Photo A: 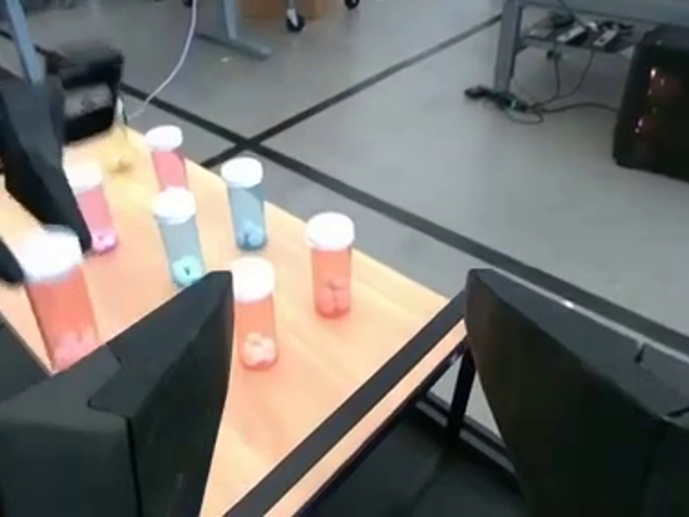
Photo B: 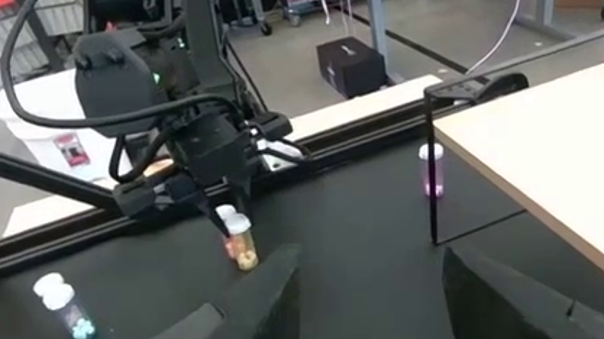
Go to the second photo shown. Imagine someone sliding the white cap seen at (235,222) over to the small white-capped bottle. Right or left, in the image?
left
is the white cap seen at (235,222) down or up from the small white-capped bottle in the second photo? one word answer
up
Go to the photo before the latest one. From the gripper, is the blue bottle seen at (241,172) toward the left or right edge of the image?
left
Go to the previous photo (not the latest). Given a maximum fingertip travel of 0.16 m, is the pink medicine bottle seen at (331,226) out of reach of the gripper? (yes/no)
Yes
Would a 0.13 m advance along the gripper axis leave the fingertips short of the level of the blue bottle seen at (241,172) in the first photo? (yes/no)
Yes
